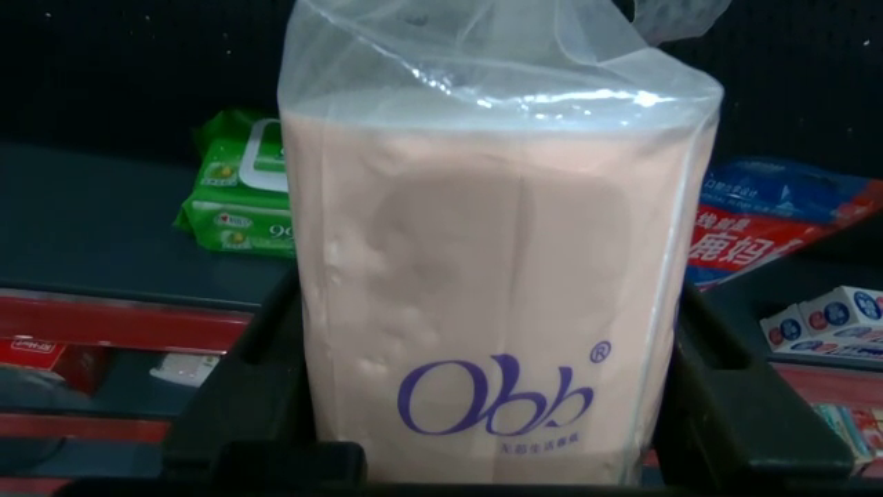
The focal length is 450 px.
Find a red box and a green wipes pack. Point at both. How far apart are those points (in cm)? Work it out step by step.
Red box: at (69, 363), depth ≈ 60.6 cm
Green wipes pack: at (235, 214), depth ≈ 34.1 cm
Offset in the image plane ≈ 38.8 cm
Depth offset = 60.6 - 34.1 = 26.5 cm
Straight-line distance = √(offset in the image plane² + depth offset²) = √(38.8² + 26.5²) = 47.0 cm
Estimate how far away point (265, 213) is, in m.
0.342
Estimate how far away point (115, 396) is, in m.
0.679
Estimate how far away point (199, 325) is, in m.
0.356
